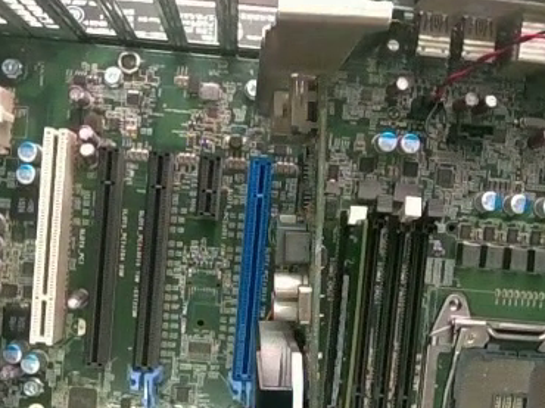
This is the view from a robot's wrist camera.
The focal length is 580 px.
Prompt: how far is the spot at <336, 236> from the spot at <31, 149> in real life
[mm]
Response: About 129 millimeters.

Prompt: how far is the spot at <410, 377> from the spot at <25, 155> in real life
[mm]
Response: About 183 millimeters.

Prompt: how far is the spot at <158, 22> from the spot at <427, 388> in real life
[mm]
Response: About 183 millimeters.

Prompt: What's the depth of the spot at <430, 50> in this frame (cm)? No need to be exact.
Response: About 23 centimeters.

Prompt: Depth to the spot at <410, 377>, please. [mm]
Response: About 241 millimeters.

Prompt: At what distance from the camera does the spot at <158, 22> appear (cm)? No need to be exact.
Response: About 22 centimeters.

